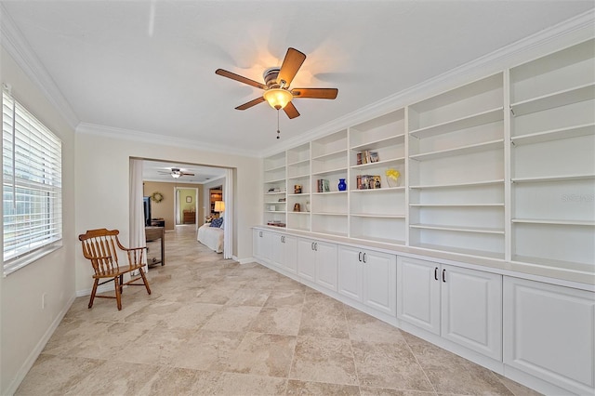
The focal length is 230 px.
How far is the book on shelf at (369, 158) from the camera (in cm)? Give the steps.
Endpoints: (356, 158), (378, 155)
Physical size ≈ 29.7 cm
Size in the image = √((378 - 356)² + (158 - 155)²) = 22 px
Depth = focal length · physical size / size in the image = 230 · 29.7 / 22 = 310.5 cm
